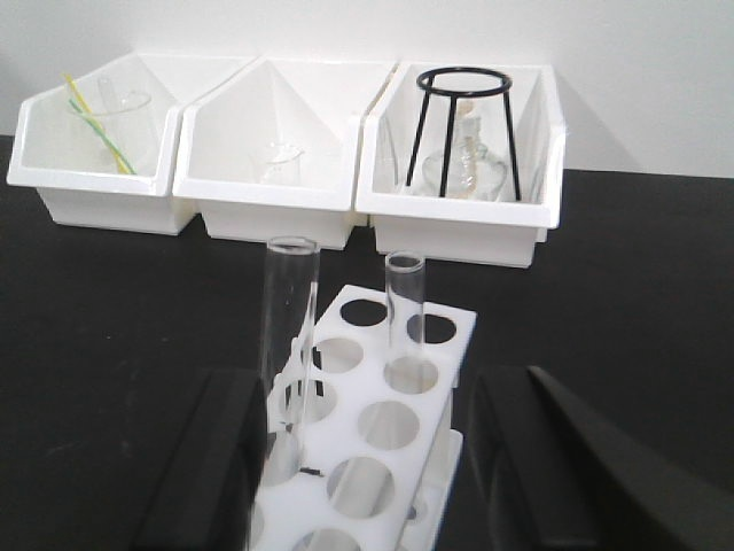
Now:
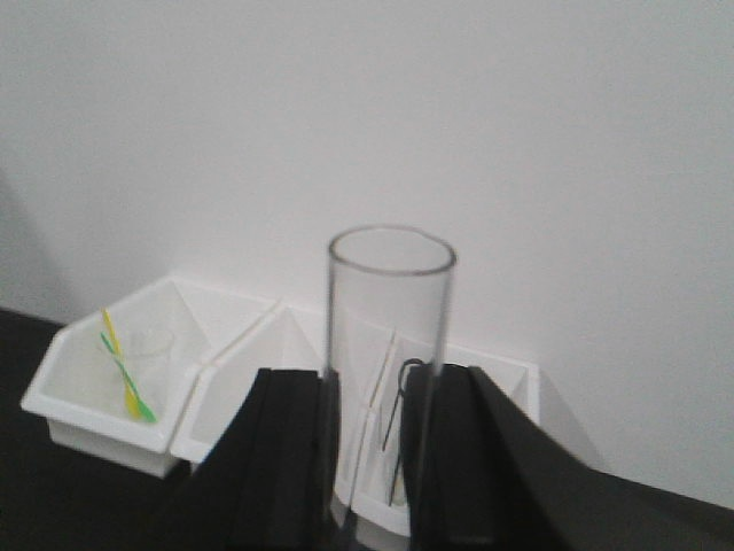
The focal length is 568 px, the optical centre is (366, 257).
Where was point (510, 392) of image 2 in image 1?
[527, 98]
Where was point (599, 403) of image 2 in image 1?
[621, 93]
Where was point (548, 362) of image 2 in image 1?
[562, 57]
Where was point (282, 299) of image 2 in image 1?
[261, 52]
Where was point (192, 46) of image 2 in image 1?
out of view
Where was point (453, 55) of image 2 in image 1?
out of view
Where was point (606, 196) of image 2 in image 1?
out of view
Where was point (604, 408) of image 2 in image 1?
[627, 97]
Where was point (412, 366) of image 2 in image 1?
moved
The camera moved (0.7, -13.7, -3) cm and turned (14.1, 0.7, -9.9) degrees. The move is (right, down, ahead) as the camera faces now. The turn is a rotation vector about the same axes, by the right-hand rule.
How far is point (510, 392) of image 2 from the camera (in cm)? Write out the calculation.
In image 1: (527, 98)
Lens distortion: small
Without the rotation = (527, 98) rotated by (-14.1, -0.7, 9.9) degrees = (527, 269)
Parallax in y = 269 - 392 = -123 px
Pixels from centre = 269 - 257 = 12 px
Depth = (focal length * move down - pixels from centre * move ahead) / parallax = (568 * (-13.7) - 12 * (-3)) / (-123) = (-7781.6 - (-36)) / (-123) = -7745.6 / (-123) = 63.0 cm
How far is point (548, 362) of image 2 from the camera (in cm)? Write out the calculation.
In image 1: (562, 57)
Lens distortion: small
Without the rotation = (562, 57) rotated by (-14.1, -0.7, 9.9) degrees = (564, 238)
Parallax in y = 238 - 362 = -124 px
Pixels from centre = 238 - 257 = -19 px
Depth = (focal length * move down - pixels from centre * move ahead) / parallax = (568 * (-13.7) - (-19) * (-3)) / (-124) = (-7781.6 - 57) / (-124) = -7838.6 / (-124) = 63.2 cm
